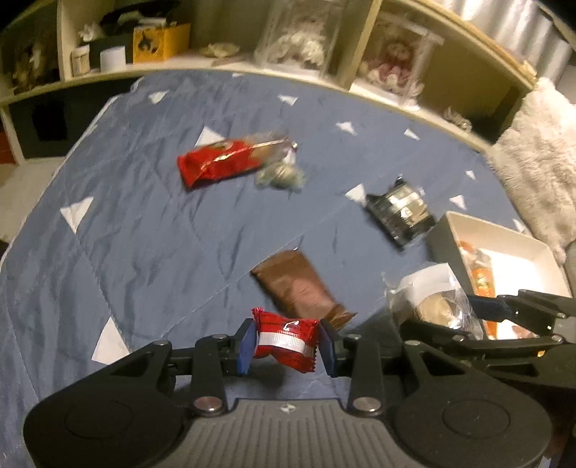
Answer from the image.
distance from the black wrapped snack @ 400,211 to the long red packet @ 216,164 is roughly 21cm
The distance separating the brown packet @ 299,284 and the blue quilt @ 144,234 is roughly 15cm.
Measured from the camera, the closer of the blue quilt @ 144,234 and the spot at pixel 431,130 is the blue quilt @ 144,234.
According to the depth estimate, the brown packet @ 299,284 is 23cm from the camera.
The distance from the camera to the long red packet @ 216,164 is 25cm.
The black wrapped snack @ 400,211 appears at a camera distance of 29cm.
